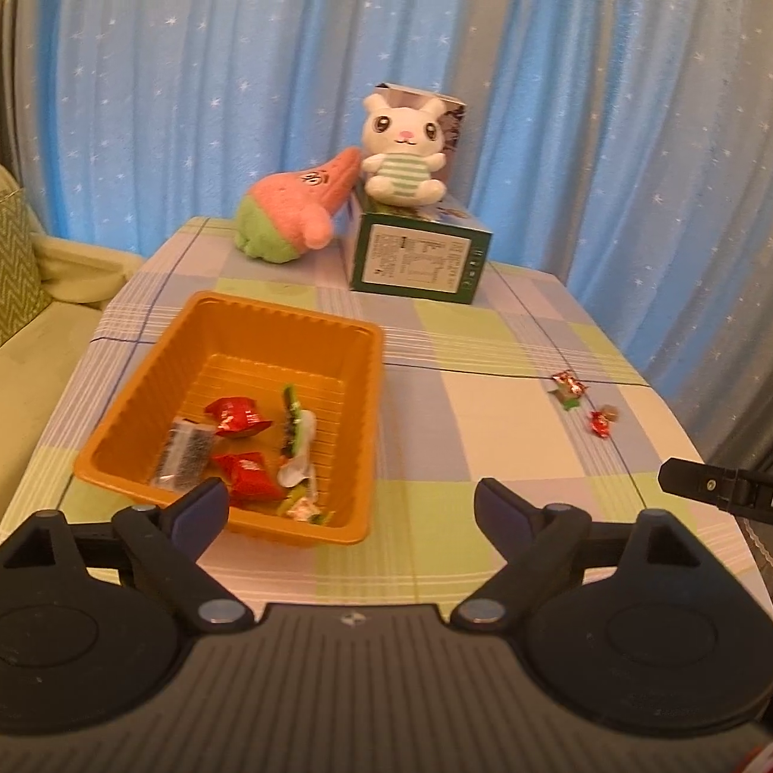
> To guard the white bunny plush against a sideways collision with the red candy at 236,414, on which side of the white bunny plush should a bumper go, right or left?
left
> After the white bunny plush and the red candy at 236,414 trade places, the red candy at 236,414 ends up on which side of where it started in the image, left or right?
right
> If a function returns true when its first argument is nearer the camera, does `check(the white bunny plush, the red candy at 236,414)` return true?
no
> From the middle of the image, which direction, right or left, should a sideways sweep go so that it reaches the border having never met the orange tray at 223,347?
right
